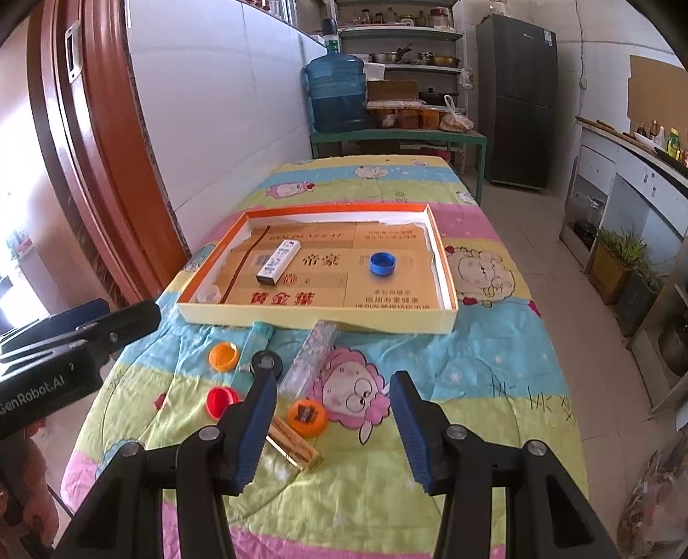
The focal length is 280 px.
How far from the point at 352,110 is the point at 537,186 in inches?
70.22

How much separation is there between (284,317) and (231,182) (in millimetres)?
450

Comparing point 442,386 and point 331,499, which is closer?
point 331,499

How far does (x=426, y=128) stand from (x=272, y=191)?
0.93 meters

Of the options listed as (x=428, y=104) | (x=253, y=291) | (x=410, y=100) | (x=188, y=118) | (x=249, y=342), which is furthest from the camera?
(x=428, y=104)

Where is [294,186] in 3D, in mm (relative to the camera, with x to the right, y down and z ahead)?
(-113, -219, 627)

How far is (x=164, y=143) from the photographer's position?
0.36 meters

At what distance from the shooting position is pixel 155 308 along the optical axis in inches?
5.19

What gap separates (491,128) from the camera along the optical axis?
1.75 m

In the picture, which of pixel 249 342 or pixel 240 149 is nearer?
pixel 249 342

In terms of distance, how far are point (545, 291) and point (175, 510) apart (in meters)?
1.36

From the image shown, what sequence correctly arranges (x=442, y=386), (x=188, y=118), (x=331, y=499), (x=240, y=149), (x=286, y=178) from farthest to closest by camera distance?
(x=286, y=178) → (x=240, y=149) → (x=188, y=118) → (x=442, y=386) → (x=331, y=499)

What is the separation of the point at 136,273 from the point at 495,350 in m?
0.52

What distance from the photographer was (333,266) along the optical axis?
35.2 cm

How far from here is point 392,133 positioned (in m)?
1.14

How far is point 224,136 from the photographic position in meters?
0.53

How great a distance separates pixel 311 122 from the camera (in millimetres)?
1190

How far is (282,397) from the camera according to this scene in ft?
0.73

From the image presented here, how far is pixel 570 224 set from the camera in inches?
48.86

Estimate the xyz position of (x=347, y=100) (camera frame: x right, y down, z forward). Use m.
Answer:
(0.022, -0.834, 1.117)

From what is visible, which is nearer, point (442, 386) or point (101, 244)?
point (442, 386)

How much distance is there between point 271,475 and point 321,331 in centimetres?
13.3

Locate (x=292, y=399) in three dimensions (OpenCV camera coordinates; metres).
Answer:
(-0.041, 0.095, 0.209)
